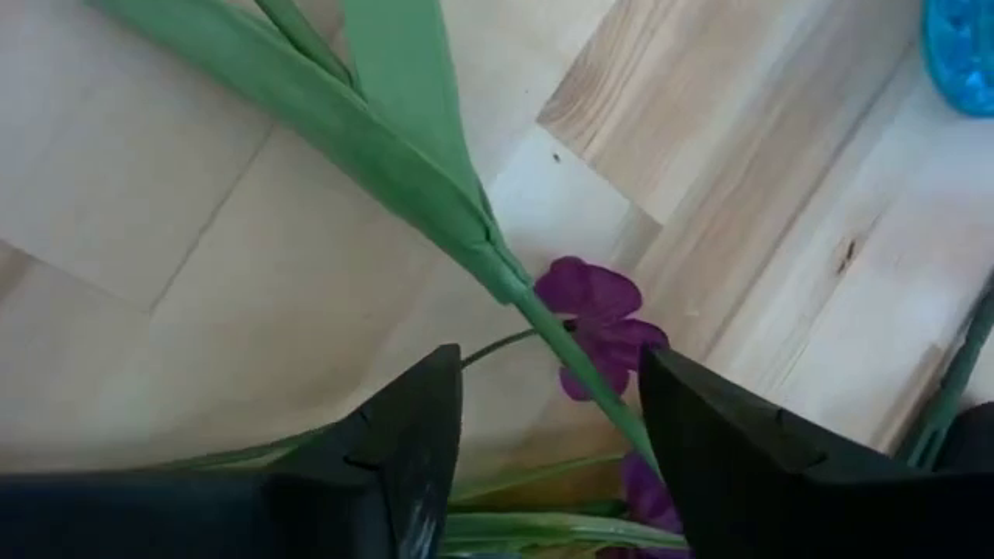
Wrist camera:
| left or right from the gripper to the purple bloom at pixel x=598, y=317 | right |
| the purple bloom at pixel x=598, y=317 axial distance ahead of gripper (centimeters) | 2 |
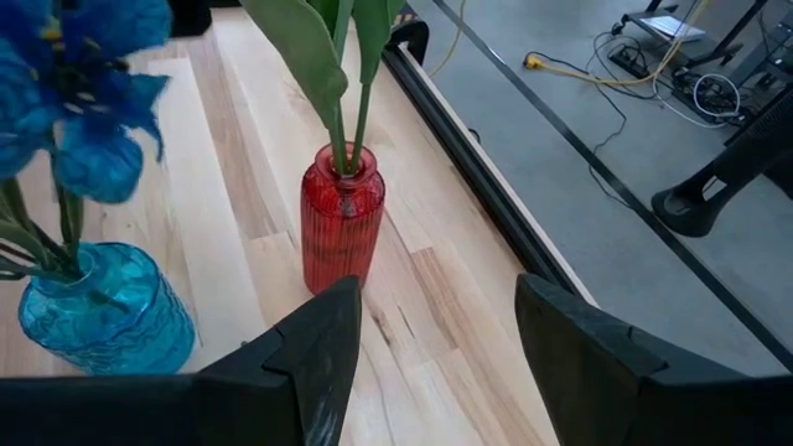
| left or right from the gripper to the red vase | left |
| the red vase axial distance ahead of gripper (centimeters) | 13 |
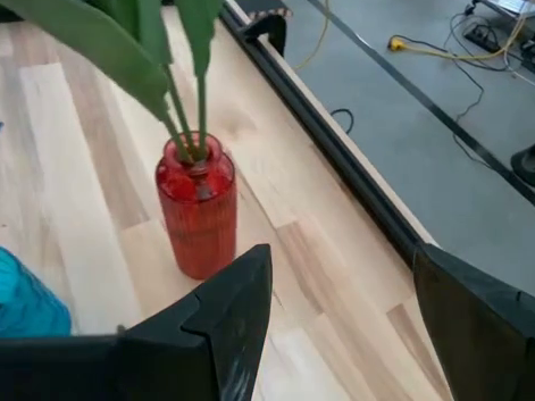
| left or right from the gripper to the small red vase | left |
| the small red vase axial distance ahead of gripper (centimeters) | 12 |
